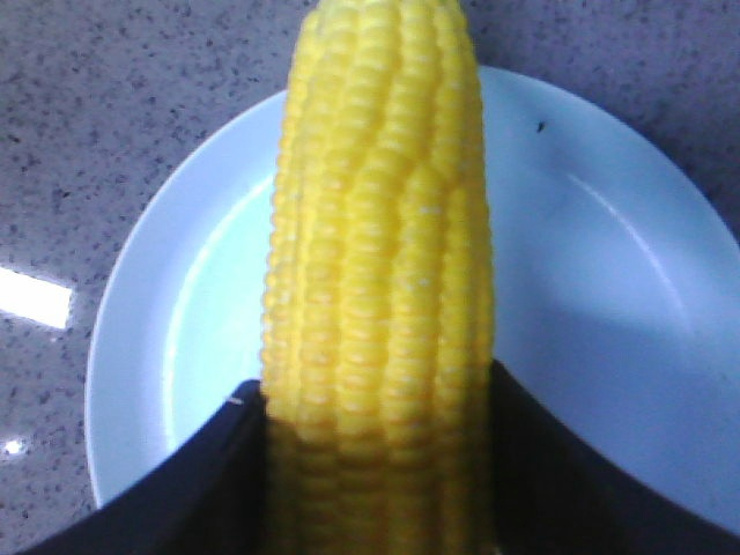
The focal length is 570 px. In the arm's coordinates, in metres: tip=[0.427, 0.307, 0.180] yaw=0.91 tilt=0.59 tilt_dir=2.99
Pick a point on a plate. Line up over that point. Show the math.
Plate: at (618, 263)
Where the gripper would land: (380, 420)
Error right in the picture ~ 0.052 m
Error up in the picture ~ 0.036 m
Picture right, in the arm's axes = (cos(yaw), sin(yaw)) = (cos(0.91), sin(0.91)) = (0.614, 0.790)
Picture up, in the arm's axes = (-sin(yaw), cos(yaw)) = (-0.790, 0.614)
Move = error right * picture right + error up * picture up = 0.052 * (0.614, 0.790) + 0.036 * (-0.790, 0.614) = (0.003, 0.063) m
New position = tip + move = (0.427, 0.307) + (0.003, 0.063) = (0.430, 0.370) m
Length of the move = sqrt(0.003**2 + 0.063**2) = 0.063 m
Lined up already (within 0.02 m)? 0.063 >= 0.02, so no
